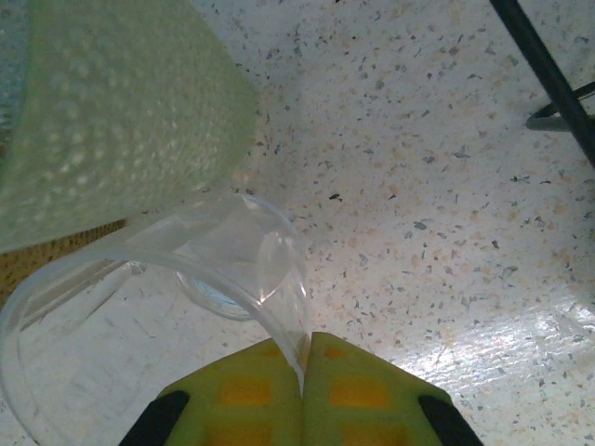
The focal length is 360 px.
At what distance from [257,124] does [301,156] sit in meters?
0.02

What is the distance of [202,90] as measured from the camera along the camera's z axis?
0.10 m

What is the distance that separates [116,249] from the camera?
0.255ft

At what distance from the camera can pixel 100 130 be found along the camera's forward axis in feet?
0.20

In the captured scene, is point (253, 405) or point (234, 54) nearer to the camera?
point (253, 405)

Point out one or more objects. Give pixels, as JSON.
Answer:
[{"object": "clear glass", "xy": [200, 269]}]

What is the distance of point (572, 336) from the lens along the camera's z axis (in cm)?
14.0

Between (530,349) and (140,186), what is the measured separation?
15.5 centimetres

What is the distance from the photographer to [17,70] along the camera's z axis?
0.05 metres

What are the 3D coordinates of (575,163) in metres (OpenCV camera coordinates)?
(0.102, -0.022, 0.131)

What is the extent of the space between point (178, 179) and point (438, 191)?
9.8 centimetres

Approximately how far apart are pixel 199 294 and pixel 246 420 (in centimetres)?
9.7

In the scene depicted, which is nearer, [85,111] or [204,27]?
[85,111]

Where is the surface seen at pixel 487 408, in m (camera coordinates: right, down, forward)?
(0.080, 0.078, 0.151)

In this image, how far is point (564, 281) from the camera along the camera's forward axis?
138 mm

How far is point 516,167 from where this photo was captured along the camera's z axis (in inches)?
5.34

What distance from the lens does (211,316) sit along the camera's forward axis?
0.15 meters

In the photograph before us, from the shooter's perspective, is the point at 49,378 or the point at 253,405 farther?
the point at 49,378
